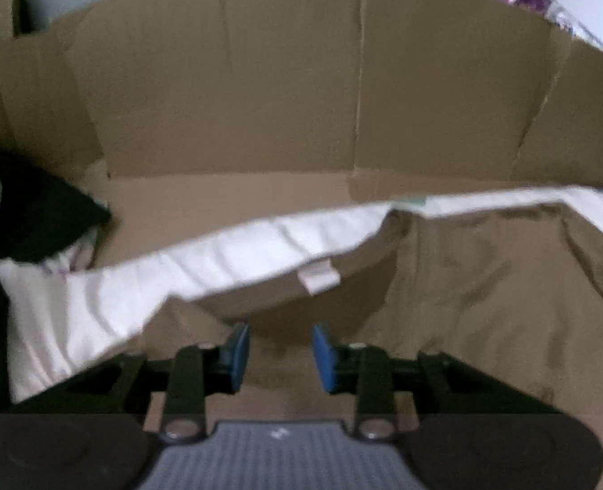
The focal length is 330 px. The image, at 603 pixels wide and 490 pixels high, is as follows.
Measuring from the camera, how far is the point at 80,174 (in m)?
0.345

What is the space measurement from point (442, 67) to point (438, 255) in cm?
18.4

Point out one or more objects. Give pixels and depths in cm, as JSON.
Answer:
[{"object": "white cloth", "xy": [238, 255], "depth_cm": 25.8}, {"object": "brown shirt", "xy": [484, 296], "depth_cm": 22.8}]

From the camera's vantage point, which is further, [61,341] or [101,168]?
[101,168]

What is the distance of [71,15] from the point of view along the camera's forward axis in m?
0.183

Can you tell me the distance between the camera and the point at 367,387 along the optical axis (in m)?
0.073

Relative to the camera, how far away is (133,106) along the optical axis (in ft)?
0.921

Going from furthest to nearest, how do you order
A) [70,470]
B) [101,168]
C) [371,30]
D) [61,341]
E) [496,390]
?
[101,168] → [371,30] → [61,341] → [496,390] → [70,470]

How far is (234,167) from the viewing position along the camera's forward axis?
1.150ft

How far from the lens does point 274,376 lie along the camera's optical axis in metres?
0.189

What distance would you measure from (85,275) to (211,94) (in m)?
0.198

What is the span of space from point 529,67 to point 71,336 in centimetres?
47.1

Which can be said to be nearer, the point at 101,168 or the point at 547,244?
the point at 547,244

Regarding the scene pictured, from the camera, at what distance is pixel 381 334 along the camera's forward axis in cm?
21.0

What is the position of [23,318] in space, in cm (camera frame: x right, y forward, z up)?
(-19.1, 16.5, -5.2)

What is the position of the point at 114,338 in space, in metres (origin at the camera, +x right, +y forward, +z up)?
(-0.129, 0.198, -0.066)

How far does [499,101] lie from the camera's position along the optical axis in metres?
0.282

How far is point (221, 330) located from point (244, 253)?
0.254 ft
